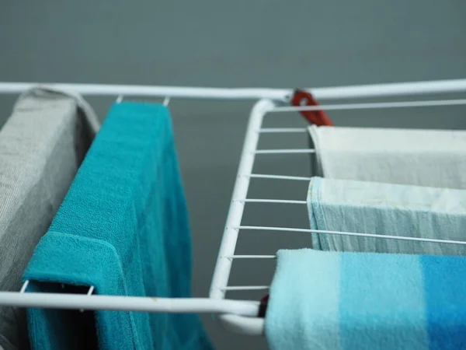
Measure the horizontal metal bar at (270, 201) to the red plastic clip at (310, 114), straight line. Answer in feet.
1.1
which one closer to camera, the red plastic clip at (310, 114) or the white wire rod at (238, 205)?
white wire rod
